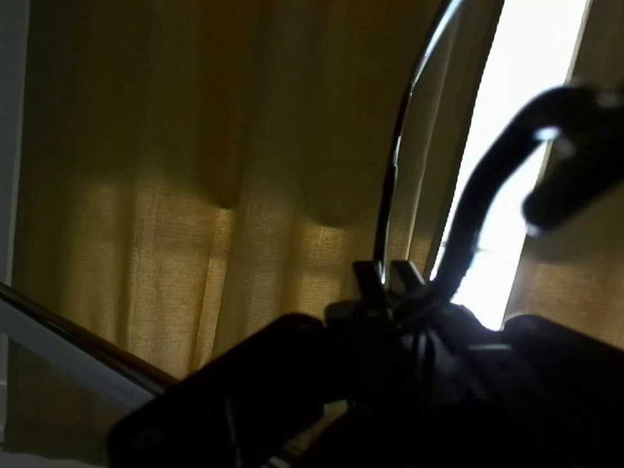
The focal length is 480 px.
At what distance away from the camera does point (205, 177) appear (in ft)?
3.110

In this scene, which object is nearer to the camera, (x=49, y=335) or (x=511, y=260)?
(x=49, y=335)

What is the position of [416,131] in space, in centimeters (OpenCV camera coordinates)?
(19.9, -19.5, 91.5)

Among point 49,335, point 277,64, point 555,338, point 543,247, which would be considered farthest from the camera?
point 543,247

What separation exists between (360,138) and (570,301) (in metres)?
0.544

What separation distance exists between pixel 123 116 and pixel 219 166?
0.762 feet

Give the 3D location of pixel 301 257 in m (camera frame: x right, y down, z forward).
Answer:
(-0.022, 0.046, 0.952)

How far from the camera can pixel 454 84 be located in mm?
928

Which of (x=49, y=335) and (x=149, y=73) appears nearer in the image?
(x=49, y=335)

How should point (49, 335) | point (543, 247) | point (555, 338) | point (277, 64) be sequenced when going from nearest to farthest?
point (555, 338), point (49, 335), point (277, 64), point (543, 247)

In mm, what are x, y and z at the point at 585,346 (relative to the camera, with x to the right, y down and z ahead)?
(63, 26, 113)

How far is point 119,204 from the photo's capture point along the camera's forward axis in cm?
97.6

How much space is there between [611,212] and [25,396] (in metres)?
1.309

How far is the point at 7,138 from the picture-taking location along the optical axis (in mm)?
978

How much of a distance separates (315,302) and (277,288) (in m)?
0.096

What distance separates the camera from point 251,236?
92.2 cm

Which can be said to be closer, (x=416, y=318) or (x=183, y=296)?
(x=416, y=318)

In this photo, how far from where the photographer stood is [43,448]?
1048 mm

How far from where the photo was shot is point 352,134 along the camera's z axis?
93.5 cm

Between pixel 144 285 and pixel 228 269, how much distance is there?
193 mm

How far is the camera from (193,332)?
100.7 cm

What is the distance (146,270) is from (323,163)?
42.8 cm

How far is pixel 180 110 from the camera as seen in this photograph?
94.2 centimetres
